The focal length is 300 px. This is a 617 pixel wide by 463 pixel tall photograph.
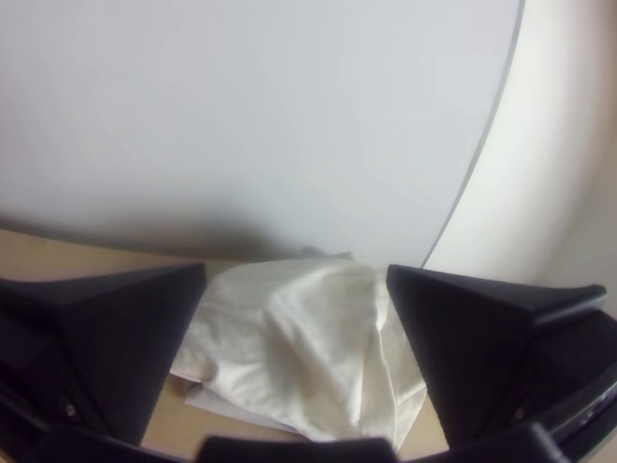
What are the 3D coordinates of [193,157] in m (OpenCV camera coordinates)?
(-0.209, -0.131, 0.493)

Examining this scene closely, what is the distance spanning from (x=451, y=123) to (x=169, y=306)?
65.5 cm

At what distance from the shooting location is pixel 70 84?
0.337 meters

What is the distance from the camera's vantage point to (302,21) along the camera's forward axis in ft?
1.274

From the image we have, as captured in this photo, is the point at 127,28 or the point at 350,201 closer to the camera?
the point at 127,28

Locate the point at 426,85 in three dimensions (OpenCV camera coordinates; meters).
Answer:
(0.239, -0.283, 0.500)

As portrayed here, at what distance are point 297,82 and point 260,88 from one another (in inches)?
2.58

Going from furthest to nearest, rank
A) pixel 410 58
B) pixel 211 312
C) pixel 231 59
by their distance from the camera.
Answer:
pixel 410 58, pixel 231 59, pixel 211 312

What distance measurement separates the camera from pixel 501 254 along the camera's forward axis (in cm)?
94.3

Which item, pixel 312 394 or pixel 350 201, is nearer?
pixel 312 394

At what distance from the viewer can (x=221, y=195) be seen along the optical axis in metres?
0.552

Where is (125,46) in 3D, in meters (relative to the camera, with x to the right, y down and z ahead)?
(-0.297, -0.289, 0.336)

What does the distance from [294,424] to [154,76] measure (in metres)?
0.517

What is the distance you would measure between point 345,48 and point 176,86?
0.295 m

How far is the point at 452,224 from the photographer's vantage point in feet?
2.498

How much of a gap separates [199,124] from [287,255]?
35.5 centimetres

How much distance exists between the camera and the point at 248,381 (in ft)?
0.814

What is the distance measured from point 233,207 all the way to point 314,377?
41.4 centimetres

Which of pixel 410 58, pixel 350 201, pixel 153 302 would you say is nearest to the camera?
pixel 153 302

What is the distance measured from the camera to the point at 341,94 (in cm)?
48.2

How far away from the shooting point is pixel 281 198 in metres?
0.588

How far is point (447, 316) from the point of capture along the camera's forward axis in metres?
0.073

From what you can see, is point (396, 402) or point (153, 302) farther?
point (396, 402)
